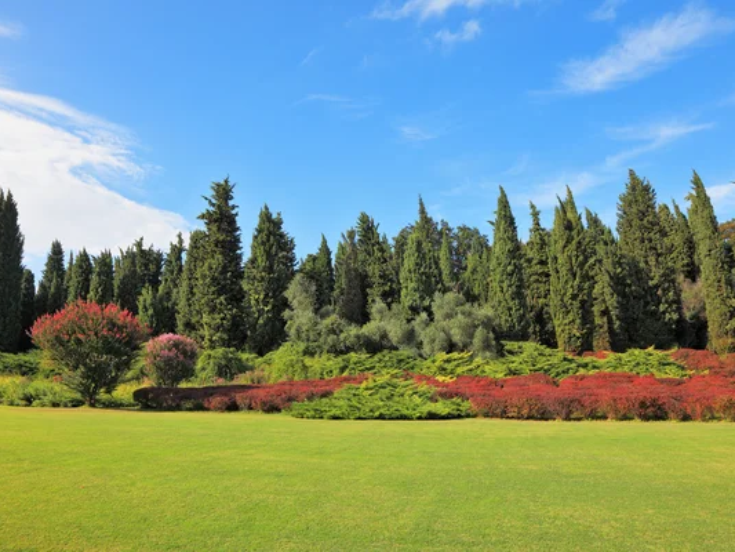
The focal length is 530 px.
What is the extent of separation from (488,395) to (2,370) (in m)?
23.9

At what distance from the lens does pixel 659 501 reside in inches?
214

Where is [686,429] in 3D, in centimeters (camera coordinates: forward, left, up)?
(1042, -628, -303)

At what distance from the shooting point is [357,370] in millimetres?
23844

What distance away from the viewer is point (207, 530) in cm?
458

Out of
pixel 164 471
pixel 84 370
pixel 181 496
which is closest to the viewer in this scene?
pixel 181 496

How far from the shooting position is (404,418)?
1335 centimetres

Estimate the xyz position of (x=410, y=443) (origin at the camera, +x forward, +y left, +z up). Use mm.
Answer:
(8928, -722, -2828)

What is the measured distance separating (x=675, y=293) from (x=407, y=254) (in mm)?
20740

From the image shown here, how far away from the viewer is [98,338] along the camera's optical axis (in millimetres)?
16402

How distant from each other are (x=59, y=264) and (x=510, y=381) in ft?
183

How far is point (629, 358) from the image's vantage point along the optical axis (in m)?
22.0

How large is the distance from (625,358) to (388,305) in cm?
1899

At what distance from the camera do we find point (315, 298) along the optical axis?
3394 centimetres

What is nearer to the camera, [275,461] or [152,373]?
[275,461]

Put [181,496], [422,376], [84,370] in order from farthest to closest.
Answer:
[422,376], [84,370], [181,496]

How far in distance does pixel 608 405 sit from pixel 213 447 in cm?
925

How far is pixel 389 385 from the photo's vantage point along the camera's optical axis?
16.3 m

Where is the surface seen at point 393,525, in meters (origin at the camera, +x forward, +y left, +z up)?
(4.75, -0.24, -2.24)

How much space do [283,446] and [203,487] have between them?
2.75 meters

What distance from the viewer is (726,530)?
4.57 m

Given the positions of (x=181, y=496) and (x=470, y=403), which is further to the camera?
(x=470, y=403)

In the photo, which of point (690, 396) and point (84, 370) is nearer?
point (690, 396)
